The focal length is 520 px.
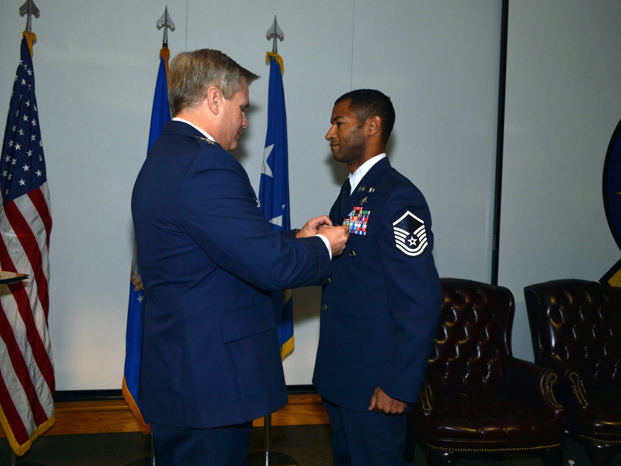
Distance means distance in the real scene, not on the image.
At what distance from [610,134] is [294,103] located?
2337mm

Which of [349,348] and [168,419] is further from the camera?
[349,348]

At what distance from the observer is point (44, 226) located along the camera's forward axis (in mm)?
2918

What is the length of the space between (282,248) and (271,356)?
0.34 meters

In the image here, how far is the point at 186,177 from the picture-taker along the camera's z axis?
1324 mm

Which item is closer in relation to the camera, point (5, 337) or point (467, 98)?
point (5, 337)

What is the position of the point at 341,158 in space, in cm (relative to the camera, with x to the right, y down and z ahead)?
(13, -31, 219)

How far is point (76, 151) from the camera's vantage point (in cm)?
323

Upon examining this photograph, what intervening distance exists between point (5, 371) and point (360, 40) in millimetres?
2930

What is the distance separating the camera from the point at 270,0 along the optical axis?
3.44 meters

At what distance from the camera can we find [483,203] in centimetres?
373

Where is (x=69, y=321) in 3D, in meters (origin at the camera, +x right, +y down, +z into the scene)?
(-1.50, 0.55, 3.25)

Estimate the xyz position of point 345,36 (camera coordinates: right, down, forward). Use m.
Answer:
(0.24, -1.32, 3.54)

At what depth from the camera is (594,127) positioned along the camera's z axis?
383cm

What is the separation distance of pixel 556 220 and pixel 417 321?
2.53 metres

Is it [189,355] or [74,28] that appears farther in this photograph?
[74,28]

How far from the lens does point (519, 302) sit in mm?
3740

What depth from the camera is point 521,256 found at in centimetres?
373

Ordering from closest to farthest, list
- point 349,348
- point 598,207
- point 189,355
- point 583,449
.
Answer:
point 189,355
point 349,348
point 583,449
point 598,207

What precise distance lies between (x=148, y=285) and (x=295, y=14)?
2.58 m

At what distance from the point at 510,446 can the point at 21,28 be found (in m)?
3.58

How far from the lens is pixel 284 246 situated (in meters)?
1.36

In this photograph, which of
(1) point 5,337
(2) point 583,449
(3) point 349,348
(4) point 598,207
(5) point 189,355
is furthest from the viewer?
(4) point 598,207
